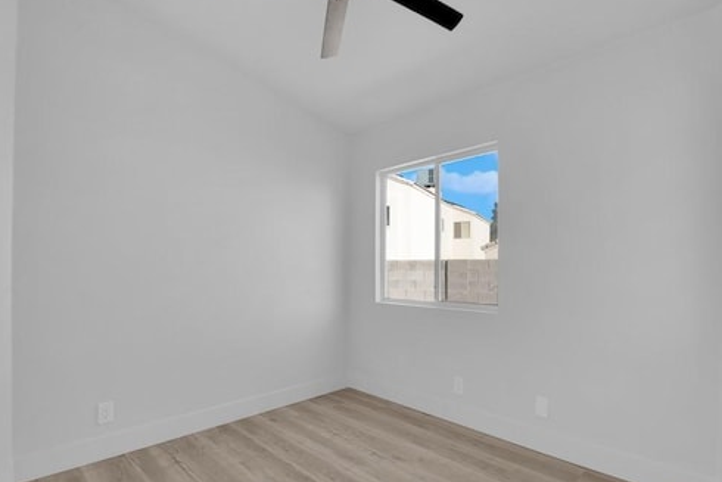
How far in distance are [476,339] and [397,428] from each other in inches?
34.9

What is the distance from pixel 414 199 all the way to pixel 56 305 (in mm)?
2698

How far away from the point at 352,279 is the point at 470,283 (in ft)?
4.22

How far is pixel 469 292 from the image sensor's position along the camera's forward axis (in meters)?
3.19

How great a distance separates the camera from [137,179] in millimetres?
2881

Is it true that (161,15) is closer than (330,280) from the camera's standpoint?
Yes

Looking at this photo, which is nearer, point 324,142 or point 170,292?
point 170,292

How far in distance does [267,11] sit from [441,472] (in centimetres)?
301

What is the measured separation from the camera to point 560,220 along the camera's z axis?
2.58 meters

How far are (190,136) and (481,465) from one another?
117 inches

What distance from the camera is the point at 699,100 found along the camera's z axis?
6.84ft

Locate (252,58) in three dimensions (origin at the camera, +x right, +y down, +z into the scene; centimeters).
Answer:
(-80, -136, 328)

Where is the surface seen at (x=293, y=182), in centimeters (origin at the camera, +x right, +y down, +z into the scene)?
(-58, -51, 375)

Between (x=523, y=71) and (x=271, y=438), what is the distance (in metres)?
3.03

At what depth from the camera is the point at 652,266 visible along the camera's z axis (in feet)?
7.19

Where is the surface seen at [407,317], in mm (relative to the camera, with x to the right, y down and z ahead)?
(405, 665, 3525)

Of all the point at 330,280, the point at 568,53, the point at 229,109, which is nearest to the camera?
the point at 568,53

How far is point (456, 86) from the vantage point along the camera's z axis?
313 cm

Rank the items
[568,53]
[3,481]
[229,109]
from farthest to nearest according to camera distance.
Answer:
[229,109] > [568,53] > [3,481]

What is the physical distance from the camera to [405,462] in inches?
97.4

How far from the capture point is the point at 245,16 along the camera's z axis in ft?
9.36

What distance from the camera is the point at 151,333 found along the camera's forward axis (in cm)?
287

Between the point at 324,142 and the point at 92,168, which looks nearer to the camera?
the point at 92,168
